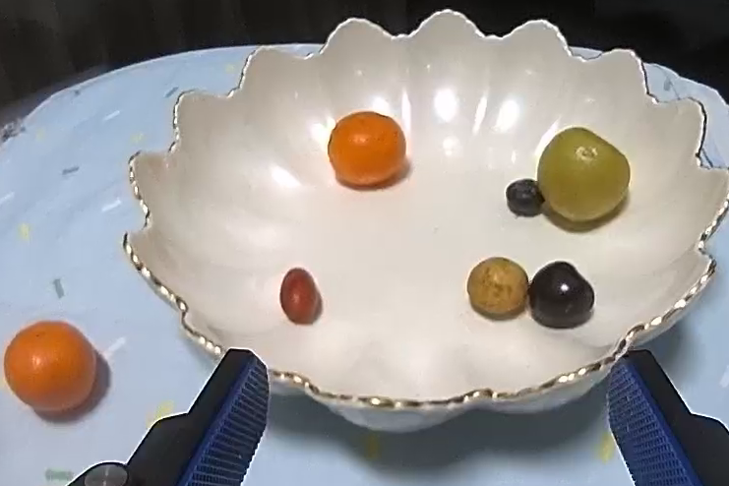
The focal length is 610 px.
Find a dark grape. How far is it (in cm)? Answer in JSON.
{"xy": [561, 295], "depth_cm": 25.6}
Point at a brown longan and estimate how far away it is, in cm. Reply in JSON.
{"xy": [497, 285], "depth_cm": 26.3}
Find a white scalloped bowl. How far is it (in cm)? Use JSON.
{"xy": [396, 319], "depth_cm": 27.6}
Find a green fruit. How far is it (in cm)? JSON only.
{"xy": [582, 172], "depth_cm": 29.5}
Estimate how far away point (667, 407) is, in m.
0.09
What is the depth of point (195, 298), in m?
0.24
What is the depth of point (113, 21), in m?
0.59
